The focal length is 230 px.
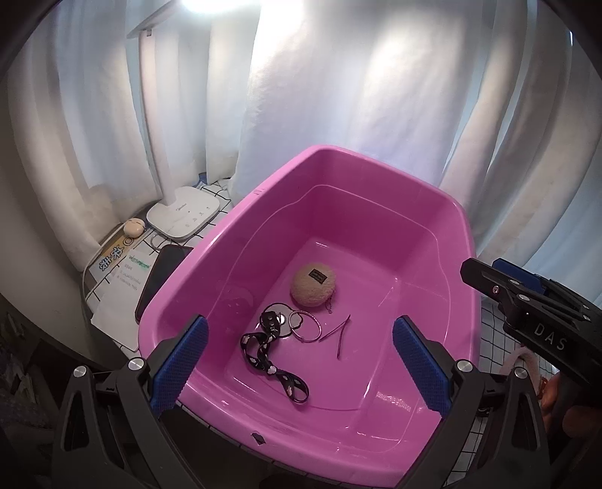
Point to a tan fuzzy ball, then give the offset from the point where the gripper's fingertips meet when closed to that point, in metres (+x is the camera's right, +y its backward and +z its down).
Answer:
(314, 288), offset (0.020, -0.202, 0.016)

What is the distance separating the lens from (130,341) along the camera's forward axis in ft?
0.905

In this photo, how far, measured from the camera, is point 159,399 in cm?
5.6

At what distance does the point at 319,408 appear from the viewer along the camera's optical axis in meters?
0.261

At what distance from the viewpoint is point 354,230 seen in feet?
1.307

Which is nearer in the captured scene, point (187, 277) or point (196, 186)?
point (187, 277)

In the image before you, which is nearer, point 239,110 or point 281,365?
point 281,365

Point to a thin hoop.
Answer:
[310,325]

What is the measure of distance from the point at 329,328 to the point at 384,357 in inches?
3.90

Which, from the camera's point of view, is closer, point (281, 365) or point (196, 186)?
point (281, 365)

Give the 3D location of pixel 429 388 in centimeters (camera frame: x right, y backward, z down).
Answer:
(4.9, -6.7, 5.2)

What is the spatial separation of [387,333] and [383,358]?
0.150 feet

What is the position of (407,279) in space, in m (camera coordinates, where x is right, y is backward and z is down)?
(0.193, -0.385, 0.048)

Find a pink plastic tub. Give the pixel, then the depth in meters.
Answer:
(211,241), 0.182 meters

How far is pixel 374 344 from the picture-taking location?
32.7 centimetres

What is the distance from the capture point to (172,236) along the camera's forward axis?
0.402m

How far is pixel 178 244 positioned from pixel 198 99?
328 millimetres

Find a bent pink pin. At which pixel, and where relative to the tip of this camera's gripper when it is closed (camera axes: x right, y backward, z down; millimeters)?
(341, 335), offset (61, -200, 90)

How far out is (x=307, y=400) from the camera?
0.875 feet

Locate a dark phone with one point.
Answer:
[162, 278]

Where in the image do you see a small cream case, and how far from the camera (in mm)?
(134, 226), 397 mm

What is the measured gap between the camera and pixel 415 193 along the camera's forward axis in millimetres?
308

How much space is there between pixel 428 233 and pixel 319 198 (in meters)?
0.190
